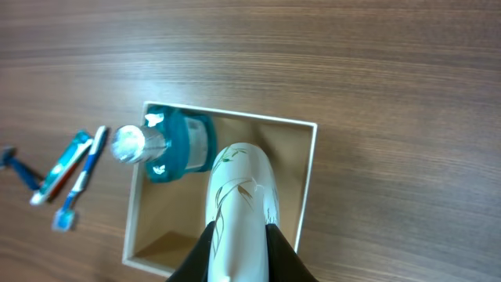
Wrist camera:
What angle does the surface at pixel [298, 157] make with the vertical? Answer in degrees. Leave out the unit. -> 89
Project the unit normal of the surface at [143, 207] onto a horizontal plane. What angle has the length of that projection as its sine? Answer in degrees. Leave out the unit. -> 89
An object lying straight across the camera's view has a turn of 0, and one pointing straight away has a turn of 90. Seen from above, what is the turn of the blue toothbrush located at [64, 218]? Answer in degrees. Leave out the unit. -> 58
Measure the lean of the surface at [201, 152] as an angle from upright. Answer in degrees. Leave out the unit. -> 0
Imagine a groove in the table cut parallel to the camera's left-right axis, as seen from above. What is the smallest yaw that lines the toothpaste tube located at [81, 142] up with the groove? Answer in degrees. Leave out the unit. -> 52
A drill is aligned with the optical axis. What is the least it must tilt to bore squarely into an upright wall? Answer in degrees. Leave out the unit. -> 79
